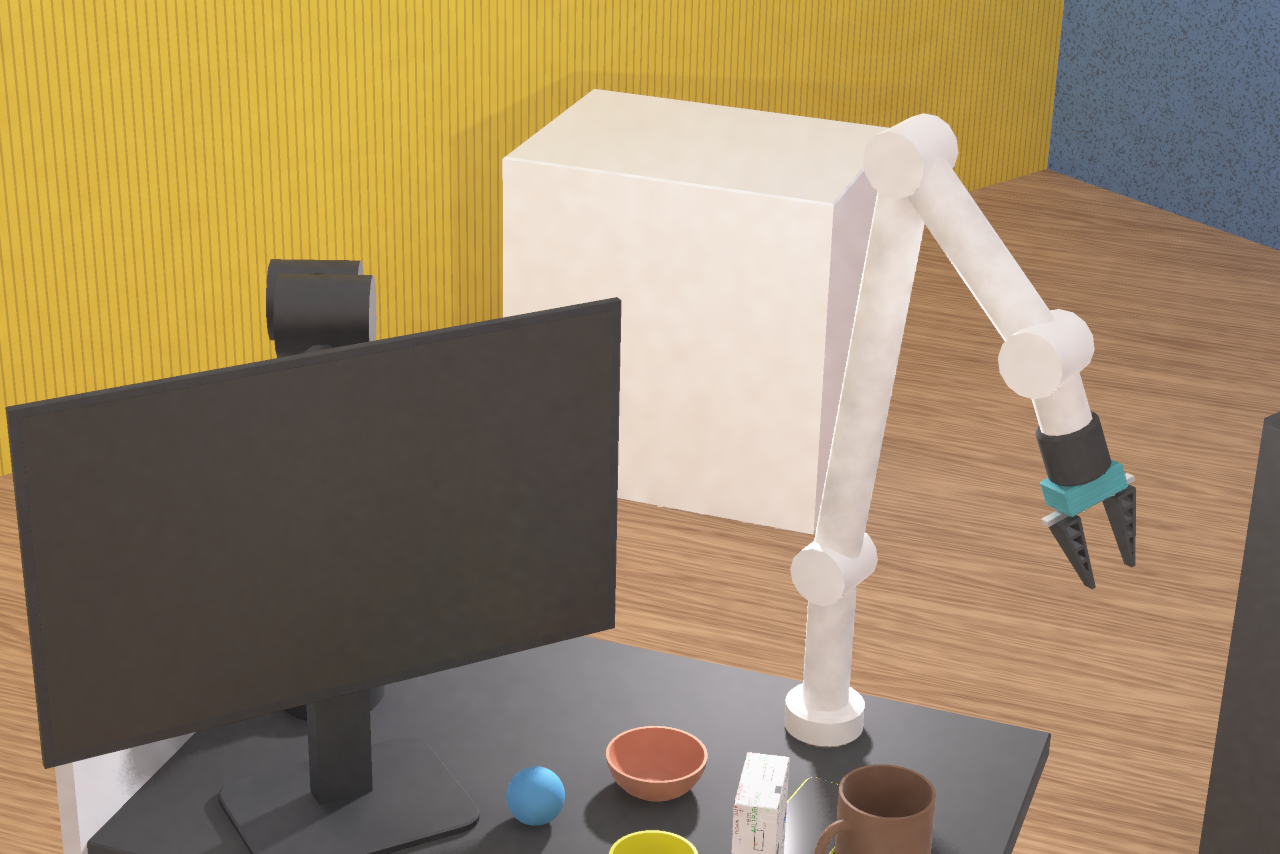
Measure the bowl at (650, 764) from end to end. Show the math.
Physical size ≈ 9.7 cm
Endpoints: (607, 764), (705, 764)
Apparent size = 705 − 607 = 98 px
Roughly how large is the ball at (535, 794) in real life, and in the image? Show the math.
Physical size ≈ 5.6 cm
Endpoints: (535, 766), (535, 825)
Apparent size = 825 − 766 = 59 px
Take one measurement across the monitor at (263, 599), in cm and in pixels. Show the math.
Physical size ≈ 57.6 cm
Endpoints: (28, 624), (615, 563)
Apparent size = √((615 − 28)² + (624 − 563)²) = 590 px
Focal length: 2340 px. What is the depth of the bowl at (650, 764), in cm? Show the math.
Distance = focal length × physical size ÷ apparent size = 2340 × 9.7 ÷ 98 = 231.6 cm
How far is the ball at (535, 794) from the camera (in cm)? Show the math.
Distance = focal length × physical size ÷ apparent size = 2340 × 5.6 ÷ 59 = 222.1 cm
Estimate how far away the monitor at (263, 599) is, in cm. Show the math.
Distance = focal length × physical size ÷ apparent size = 2340 × 57.6 ÷ 590 = 228.4 cm
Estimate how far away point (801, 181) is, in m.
4.26
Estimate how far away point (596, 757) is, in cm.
236.8
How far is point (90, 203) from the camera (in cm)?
451.5
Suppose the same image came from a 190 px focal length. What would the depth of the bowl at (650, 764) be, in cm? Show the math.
Distance = focal length × physical size ÷ apparent size = 190 × 9.7 ÷ 98 = 18.8 cm
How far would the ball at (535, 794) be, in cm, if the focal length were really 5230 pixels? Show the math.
Distance = focal length × physical size ÷ apparent size = 5230 × 5.6 ÷ 59 = 496.4 cm
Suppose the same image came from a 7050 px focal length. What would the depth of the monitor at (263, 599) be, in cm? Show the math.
Distance = focal length × physical size ÷ apparent size = 7050 × 57.6 ÷ 590 = 688.3 cm
